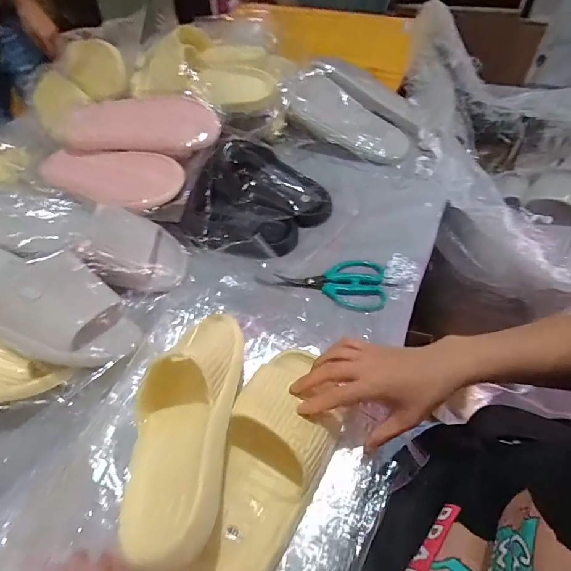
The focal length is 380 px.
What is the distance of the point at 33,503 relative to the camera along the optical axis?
0.367 meters

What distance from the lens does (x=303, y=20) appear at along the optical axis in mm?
1206

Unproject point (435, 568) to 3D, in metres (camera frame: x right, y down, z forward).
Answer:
(0.129, 0.243, 0.324)

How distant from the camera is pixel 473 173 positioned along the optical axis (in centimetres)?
73.2

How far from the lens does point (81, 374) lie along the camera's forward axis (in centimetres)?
43.1

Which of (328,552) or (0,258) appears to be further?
(0,258)

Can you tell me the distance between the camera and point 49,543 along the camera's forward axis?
0.343 meters

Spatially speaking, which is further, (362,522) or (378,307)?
(378,307)

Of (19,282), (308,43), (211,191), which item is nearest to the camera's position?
(19,282)

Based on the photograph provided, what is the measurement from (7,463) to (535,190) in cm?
96.7

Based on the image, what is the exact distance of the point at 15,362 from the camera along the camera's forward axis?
40.2cm

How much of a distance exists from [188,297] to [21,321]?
0.188m

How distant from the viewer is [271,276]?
538 millimetres

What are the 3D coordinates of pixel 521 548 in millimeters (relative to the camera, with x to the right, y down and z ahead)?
(153, 170, 245)

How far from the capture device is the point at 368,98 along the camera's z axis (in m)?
0.764

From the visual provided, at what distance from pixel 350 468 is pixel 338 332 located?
0.531ft

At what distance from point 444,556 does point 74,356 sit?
0.414 meters

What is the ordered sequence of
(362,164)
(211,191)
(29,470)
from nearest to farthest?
(29,470) < (211,191) < (362,164)

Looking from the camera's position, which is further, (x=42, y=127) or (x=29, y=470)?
(x=42, y=127)

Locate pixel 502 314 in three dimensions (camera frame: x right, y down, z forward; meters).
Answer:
(0.475, 0.064, 0.826)

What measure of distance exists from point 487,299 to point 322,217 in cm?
45.8

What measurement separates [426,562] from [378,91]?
2.611 feet

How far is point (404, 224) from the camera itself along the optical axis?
2.023ft
